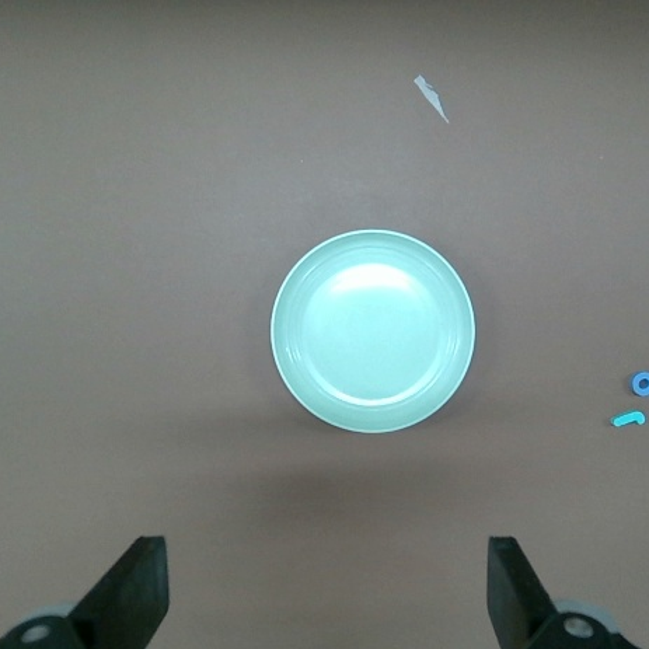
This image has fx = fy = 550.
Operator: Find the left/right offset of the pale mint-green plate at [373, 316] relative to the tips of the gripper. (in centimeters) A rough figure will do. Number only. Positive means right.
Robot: +2
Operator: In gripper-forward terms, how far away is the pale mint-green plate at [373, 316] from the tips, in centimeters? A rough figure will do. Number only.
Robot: 39
